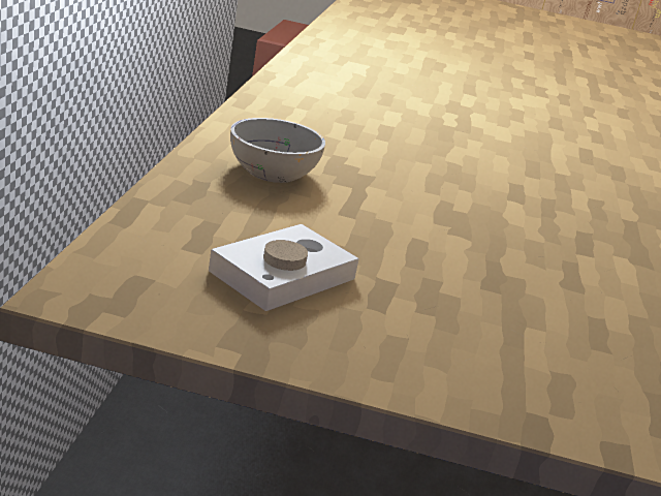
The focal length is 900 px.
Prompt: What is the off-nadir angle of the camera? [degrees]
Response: 63

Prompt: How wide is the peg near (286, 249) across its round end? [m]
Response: 0.038

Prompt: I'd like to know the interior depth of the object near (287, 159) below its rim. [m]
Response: 0.039

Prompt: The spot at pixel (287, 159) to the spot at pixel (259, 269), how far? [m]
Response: 0.218

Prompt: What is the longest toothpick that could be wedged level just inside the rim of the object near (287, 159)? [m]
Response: 0.097

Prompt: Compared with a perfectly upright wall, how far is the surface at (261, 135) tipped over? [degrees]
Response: 21

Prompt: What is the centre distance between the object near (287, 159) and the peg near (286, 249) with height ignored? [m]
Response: 0.244

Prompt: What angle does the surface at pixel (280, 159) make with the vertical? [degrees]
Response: 6

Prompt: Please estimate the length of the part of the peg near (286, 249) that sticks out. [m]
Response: 0.010

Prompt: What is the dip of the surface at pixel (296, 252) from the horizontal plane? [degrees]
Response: 0

